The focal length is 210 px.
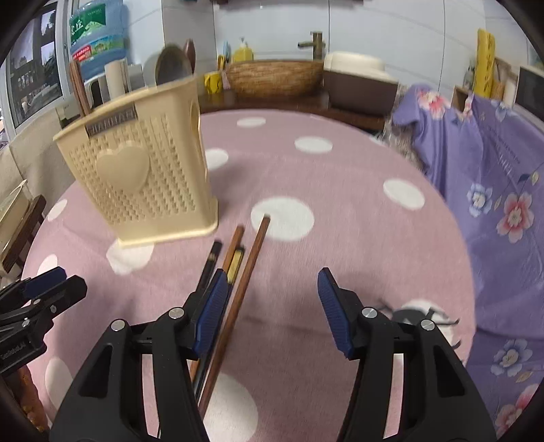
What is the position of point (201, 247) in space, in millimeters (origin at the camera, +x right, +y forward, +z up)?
(-74, 208, -29)

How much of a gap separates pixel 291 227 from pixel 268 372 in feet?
0.477

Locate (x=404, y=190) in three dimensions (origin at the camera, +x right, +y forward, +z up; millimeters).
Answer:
(199, 268, 44)

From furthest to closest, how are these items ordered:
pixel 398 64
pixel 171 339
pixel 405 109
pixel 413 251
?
pixel 398 64, pixel 405 109, pixel 413 251, pixel 171 339

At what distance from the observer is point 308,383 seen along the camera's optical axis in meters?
0.116

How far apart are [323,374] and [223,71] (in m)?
1.112

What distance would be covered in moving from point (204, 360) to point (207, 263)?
91 millimetres

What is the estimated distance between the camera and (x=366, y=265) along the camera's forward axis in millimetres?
186

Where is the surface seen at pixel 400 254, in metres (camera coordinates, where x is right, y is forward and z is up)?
(0.136, 0.192, -0.037)

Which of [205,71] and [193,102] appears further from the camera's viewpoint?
[205,71]

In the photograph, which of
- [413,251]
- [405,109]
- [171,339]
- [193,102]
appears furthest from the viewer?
[405,109]

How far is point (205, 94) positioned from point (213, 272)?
0.959 metres

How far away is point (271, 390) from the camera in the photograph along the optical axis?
113mm

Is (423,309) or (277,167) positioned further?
(277,167)

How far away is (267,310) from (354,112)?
59.5 cm

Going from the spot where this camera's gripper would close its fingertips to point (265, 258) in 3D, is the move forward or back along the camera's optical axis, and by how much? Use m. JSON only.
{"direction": "forward", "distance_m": 0.068}

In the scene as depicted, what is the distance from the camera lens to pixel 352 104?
508 mm

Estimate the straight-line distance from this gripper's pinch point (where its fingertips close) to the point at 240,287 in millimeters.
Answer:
55

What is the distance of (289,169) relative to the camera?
1.004 feet

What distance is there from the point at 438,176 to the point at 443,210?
14.19 inches

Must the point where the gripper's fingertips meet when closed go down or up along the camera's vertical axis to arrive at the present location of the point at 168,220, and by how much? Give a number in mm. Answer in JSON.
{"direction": "up", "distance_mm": 36}

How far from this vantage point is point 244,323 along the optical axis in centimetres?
15.2

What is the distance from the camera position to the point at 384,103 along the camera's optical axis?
1.550 ft

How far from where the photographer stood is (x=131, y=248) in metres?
0.208

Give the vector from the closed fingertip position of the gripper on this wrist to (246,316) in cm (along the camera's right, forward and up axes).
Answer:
(-2.2, 2.8, -4.2)

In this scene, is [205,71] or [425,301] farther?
[205,71]

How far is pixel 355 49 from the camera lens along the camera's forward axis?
2.233 ft
